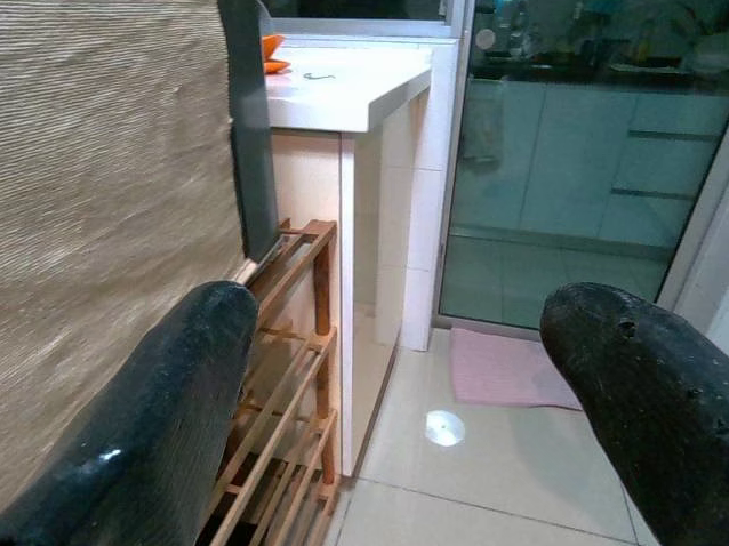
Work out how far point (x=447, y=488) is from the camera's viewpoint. 92 cm from the camera.
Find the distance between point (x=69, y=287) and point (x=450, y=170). 96 cm or so.
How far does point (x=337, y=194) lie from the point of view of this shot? 62 cm or so.
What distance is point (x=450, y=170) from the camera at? Depth: 109 cm.
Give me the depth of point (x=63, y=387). Close to 24 cm.
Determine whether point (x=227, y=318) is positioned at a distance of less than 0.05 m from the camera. no
